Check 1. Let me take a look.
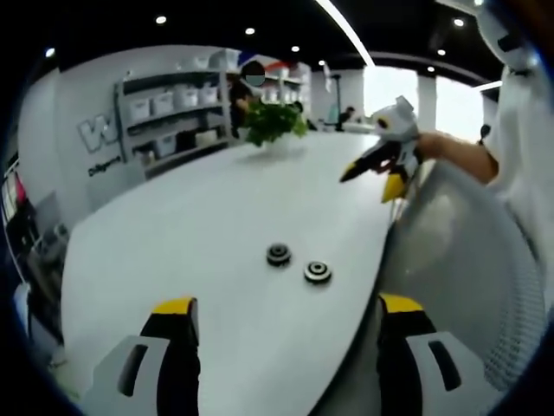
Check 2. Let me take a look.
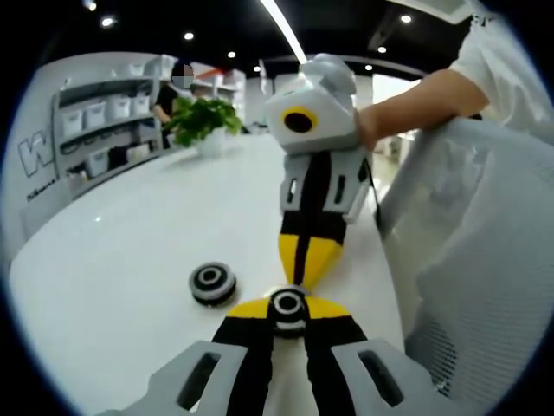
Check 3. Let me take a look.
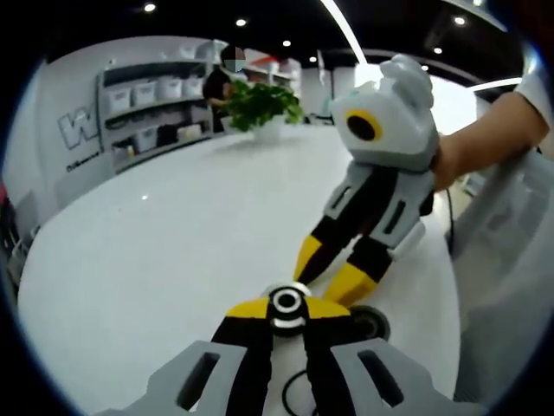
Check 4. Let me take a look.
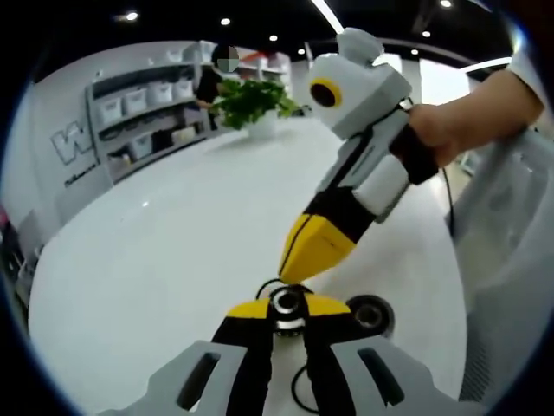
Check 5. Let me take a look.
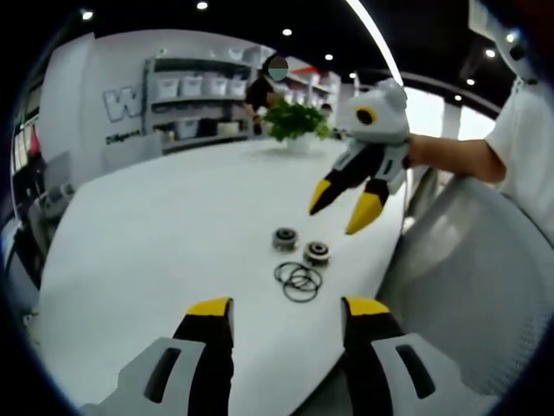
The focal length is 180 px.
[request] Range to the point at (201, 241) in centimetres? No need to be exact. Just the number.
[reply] 29
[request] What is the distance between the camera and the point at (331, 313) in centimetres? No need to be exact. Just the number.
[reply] 19
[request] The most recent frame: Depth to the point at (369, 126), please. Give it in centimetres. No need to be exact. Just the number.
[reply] 19
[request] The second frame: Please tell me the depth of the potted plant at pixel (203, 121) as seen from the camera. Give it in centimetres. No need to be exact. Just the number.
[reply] 65
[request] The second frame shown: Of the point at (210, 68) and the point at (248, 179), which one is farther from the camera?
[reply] point at (210, 68)
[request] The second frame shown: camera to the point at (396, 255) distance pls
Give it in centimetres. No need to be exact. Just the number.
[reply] 20
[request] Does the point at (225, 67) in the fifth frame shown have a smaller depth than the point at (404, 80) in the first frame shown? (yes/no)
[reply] Yes.
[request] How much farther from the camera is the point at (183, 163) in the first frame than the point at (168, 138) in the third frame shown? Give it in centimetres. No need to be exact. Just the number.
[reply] 55
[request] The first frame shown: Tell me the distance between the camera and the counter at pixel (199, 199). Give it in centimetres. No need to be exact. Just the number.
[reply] 56
